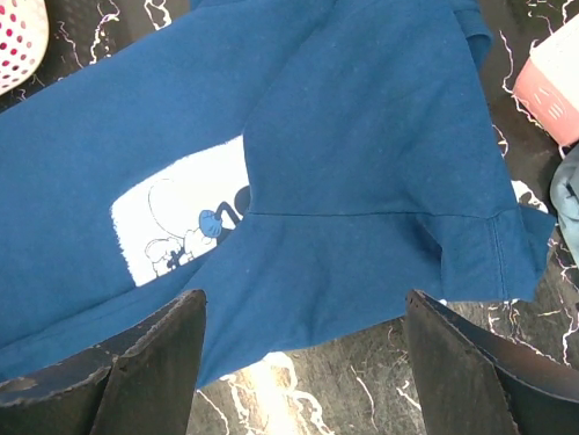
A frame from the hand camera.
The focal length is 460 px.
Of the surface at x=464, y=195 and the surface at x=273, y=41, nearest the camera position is the surface at x=464, y=195.
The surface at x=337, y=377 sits 35.0 cm from the camera.
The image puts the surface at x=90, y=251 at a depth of 40.3 cm.
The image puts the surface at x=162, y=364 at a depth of 10.6 cm.
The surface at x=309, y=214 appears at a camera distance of 34.5 cm.
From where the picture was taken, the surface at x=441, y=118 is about 31.2 cm away.
